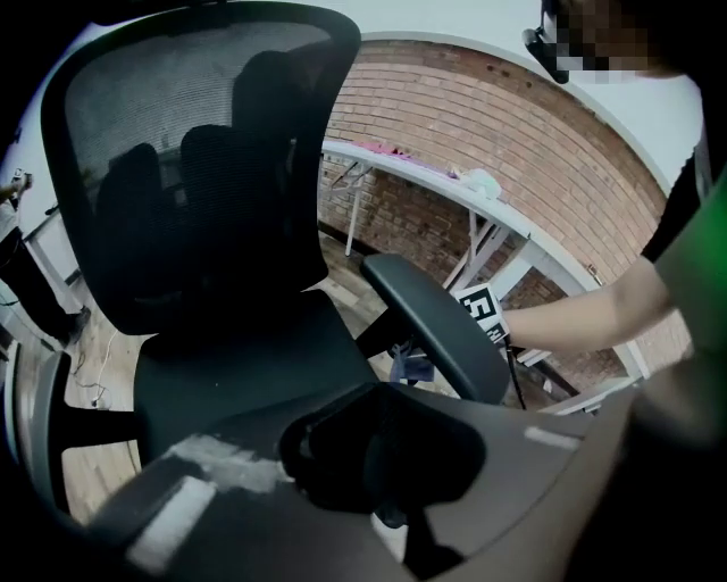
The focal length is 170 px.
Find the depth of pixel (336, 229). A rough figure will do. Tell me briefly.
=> Close to 133 cm.
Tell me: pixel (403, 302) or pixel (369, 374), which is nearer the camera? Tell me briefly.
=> That's pixel (403, 302).
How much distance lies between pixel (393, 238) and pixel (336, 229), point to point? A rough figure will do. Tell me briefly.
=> Just about 51 cm.
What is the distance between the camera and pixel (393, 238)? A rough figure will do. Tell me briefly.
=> Approximately 112 cm.
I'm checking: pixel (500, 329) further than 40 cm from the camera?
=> no
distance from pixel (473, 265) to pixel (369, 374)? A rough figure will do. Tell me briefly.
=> Best guess: 48 cm.
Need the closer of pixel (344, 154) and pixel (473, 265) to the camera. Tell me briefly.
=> Pretty sure it's pixel (344, 154).
